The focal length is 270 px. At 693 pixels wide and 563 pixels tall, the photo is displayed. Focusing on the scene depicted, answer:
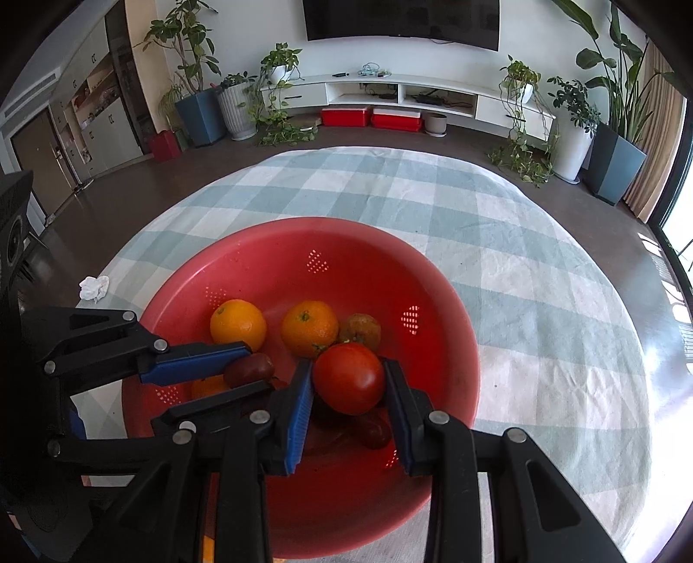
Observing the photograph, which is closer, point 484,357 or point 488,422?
point 488,422

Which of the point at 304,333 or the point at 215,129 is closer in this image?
the point at 304,333

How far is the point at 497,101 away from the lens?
3.507ft

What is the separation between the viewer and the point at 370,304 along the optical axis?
18.1 cm

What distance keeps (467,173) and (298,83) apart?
5.854ft

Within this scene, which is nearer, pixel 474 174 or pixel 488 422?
pixel 488 422

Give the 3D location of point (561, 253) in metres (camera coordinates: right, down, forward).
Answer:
(0.240, -0.053, 0.223)

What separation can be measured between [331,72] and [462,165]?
77.19 inches

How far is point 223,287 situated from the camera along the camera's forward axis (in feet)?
0.587

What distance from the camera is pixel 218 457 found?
62 mm

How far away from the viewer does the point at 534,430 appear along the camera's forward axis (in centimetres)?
13.1

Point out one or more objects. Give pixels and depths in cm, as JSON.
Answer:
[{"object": "tomato", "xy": [348, 376], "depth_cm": 10.3}, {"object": "red colander", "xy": [260, 260], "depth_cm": 18.4}]

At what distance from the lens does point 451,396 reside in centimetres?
10.5

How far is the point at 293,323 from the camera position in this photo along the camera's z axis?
16.4 centimetres

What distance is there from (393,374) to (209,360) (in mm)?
87

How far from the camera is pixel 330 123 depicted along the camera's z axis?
1700 millimetres

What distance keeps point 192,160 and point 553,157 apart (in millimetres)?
2771

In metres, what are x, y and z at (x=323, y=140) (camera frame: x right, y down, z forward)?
(-0.163, -1.093, 1.572)
